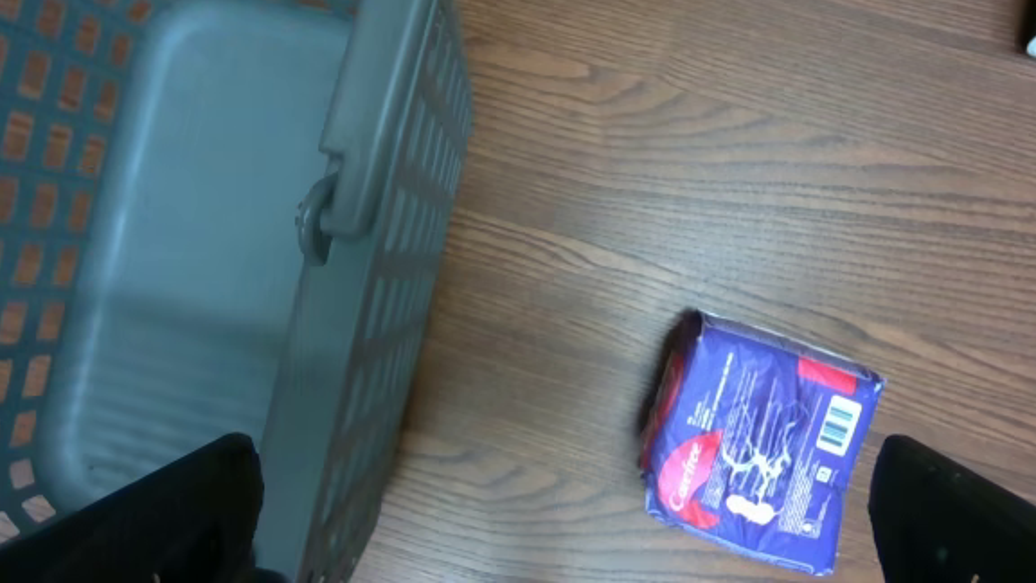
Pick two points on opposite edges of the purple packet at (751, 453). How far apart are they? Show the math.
True size ≈ 13.0 cm
Edge pixels: (725, 546), (785, 339)
Size in the image = √((785 - 725)² + (546 - 339)²) = 216 px
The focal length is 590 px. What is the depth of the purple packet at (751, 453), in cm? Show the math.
Distance from the camera = focal length · true size / size in the image = 590 · 13.0 / 216 = 35.5 cm
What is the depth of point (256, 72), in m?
0.42
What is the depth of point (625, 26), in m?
0.42
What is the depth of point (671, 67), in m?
0.41
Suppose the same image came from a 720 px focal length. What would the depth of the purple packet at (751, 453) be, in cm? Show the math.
Distance from the camera = focal length · true size / size in the image = 720 · 13.0 / 216 = 43.3 cm
